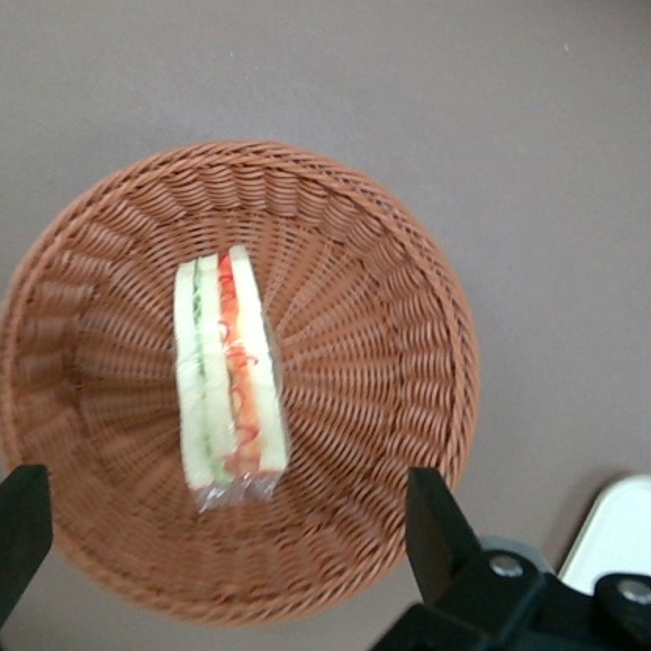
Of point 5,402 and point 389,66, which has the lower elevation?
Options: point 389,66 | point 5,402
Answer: point 389,66
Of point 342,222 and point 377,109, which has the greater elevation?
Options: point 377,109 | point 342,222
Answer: point 342,222
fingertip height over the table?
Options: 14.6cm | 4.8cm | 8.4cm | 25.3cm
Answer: 25.3cm
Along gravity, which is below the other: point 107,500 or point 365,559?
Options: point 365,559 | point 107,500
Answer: point 107,500
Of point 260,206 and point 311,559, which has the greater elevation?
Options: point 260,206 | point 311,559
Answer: point 311,559
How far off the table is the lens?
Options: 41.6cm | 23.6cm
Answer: 41.6cm
